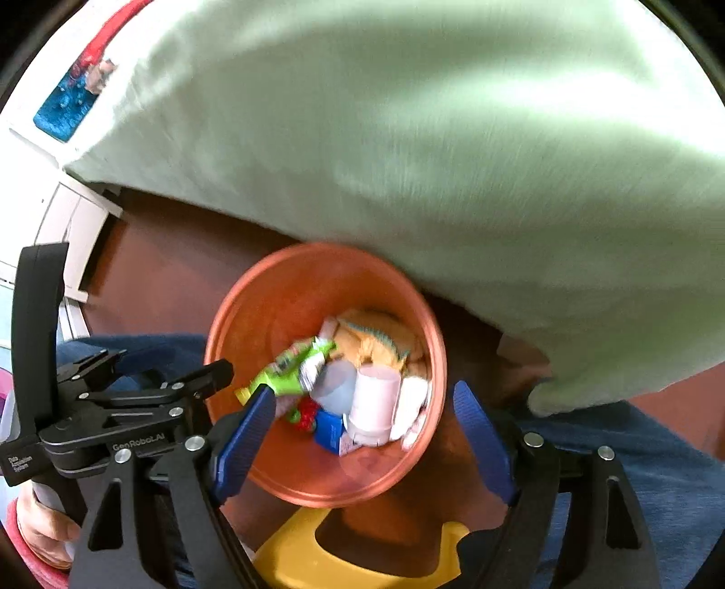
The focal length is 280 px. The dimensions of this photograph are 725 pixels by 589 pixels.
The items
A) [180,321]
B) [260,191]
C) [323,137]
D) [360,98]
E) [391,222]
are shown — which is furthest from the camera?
[180,321]

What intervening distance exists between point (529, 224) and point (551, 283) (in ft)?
0.153

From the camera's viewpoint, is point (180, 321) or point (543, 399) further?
point (180, 321)

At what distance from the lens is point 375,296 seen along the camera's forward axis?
1.067ft

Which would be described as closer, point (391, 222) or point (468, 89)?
point (468, 89)

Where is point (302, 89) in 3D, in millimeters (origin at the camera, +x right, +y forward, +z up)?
(-26, 84, 93)

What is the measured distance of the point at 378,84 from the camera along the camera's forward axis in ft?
0.228

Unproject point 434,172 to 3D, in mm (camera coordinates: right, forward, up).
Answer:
(24, 88, 50)

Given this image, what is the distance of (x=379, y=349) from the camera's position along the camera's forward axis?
1.041 feet

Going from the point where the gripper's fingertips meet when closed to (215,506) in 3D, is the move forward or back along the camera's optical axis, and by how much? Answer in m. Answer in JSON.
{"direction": "back", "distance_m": 0.075}

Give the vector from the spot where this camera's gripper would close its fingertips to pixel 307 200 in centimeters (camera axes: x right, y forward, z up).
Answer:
(-4.0, 4.5, 11.4)

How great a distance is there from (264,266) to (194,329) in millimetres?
523

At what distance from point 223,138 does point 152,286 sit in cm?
85.8

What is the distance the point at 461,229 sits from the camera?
111 mm

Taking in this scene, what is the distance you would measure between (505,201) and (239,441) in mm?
116

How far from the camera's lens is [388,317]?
0.344m

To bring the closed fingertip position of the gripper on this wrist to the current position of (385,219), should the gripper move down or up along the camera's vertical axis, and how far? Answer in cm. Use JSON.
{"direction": "up", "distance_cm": 8.7}

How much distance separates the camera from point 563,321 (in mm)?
142

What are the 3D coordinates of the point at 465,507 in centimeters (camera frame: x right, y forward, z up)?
(17.5, 38.0, -33.7)

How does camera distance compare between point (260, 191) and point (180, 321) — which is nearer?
point (260, 191)

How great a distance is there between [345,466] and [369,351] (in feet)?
0.466

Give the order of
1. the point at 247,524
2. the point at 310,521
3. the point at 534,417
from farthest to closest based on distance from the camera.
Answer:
the point at 247,524, the point at 310,521, the point at 534,417

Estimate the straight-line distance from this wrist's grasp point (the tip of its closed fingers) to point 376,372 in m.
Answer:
0.177

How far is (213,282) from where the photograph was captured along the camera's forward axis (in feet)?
2.103

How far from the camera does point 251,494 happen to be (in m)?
0.503

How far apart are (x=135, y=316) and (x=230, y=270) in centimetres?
50.4

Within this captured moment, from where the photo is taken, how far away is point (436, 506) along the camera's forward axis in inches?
15.49
